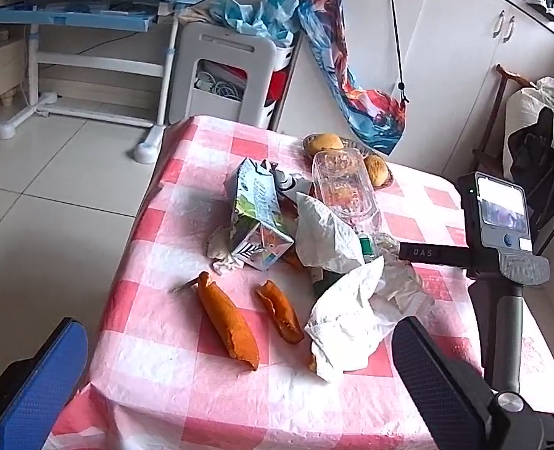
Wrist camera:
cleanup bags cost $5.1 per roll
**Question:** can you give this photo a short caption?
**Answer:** messy table with a checkered cloth

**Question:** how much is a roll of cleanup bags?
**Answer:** $5.1

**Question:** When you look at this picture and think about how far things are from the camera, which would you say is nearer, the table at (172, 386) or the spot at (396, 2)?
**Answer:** the table at (172, 386)

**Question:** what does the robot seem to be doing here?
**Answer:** probably clearing up a messy table

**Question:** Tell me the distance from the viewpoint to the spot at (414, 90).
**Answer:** about 140.2 centimetres

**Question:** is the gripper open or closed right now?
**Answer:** wide open

